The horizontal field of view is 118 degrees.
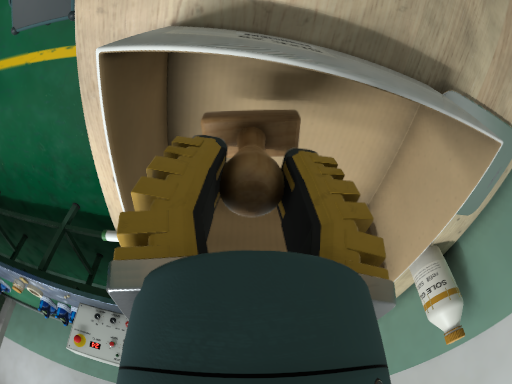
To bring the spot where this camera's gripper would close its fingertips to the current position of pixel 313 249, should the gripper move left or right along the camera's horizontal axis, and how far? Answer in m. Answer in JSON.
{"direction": "right", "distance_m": 0.020}

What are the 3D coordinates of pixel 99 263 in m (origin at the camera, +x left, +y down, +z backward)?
(1.464, 0.669, -1.937)

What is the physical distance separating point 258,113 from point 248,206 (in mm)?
68

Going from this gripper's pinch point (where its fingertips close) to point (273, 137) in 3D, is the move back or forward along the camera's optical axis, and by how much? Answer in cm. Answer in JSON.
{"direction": "forward", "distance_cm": 3.4}

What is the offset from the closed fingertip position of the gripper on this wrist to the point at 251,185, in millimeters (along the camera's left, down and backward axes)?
(0, 2, 13)

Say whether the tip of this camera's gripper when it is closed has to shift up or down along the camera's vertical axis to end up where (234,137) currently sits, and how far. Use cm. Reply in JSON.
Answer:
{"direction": "up", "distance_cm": 2.9}

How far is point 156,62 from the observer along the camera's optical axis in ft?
0.534

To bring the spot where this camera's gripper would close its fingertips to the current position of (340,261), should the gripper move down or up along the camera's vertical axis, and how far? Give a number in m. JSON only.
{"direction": "down", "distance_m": 0.026}

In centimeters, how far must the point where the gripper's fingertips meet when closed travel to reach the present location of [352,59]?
12.8

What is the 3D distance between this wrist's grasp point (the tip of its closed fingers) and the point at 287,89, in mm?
131

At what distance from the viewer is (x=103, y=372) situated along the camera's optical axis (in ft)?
5.579

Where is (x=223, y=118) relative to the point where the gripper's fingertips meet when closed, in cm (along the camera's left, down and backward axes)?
(1.8, -3.9, -2.6)

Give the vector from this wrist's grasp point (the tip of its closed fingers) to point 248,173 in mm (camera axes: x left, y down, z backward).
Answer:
(1, -3, 14)

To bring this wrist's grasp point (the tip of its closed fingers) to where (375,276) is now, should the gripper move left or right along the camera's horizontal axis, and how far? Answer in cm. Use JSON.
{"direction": "right", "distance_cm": 3.8}

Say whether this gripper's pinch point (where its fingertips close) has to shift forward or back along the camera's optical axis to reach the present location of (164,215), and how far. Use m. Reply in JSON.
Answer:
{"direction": "back", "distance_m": 0.048}

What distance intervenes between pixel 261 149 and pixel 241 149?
1.0 centimetres

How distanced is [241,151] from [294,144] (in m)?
0.049

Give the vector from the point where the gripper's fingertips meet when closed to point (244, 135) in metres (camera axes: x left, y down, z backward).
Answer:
(0.005, -0.028, -0.024)

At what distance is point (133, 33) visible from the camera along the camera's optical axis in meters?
0.171

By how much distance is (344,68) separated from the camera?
0.355ft
